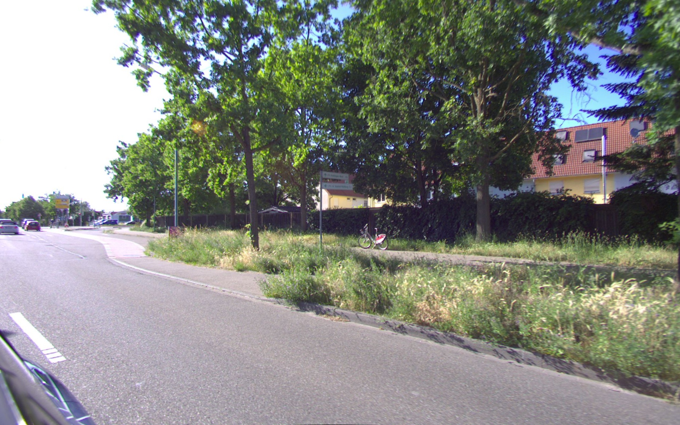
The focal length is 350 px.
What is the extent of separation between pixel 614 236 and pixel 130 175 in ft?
143

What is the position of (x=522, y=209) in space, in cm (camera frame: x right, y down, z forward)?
(893, -10, 1682)

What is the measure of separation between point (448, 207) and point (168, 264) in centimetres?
1419

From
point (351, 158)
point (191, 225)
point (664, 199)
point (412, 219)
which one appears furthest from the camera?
point (191, 225)

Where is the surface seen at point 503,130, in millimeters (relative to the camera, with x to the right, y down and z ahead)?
(5595, -2593, 11698)

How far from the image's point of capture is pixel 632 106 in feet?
15.9

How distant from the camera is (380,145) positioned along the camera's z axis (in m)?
17.7

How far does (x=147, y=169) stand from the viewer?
3919 centimetres

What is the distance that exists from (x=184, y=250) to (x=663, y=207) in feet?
60.7

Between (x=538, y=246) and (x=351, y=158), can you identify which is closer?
(x=538, y=246)

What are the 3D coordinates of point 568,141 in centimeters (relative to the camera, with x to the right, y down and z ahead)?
(962, -278, 1453)

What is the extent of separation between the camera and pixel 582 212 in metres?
15.2

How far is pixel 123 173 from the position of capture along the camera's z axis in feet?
132

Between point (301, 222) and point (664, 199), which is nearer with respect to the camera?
point (664, 199)

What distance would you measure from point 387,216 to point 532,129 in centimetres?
906

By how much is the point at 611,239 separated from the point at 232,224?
27.4 metres

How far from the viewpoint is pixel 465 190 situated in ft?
77.3

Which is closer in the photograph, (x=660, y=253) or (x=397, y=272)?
(x=397, y=272)

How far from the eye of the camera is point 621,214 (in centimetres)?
1484

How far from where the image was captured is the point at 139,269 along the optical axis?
12034 mm

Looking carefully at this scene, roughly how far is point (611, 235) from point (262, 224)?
968 inches

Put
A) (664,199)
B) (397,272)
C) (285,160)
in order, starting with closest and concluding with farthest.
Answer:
1. (397,272)
2. (664,199)
3. (285,160)

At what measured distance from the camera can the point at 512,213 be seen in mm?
17216
